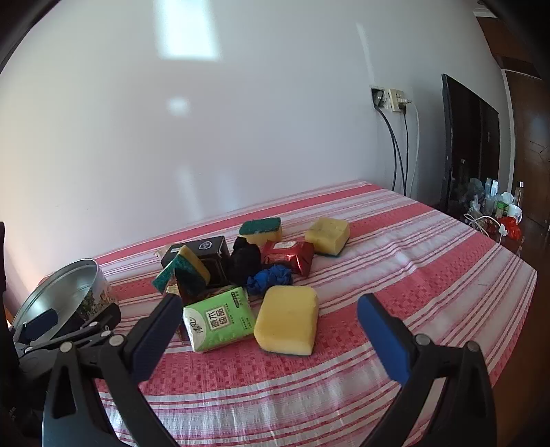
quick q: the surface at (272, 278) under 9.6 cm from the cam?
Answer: No
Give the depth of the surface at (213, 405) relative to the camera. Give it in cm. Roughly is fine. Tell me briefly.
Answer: The surface at (213, 405) lies at roughly 13 cm from the camera.
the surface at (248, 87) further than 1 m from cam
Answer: No
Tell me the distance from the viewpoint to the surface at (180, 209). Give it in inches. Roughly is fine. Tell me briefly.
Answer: The distance between the lens and the surface at (180, 209) is 20 in.
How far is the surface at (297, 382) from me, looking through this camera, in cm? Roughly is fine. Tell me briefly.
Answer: The camera is separated from the surface at (297, 382) by 15 cm.
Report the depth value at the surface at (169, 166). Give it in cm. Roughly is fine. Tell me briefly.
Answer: From where the picture was taken, the surface at (169, 166) is about 45 cm away.
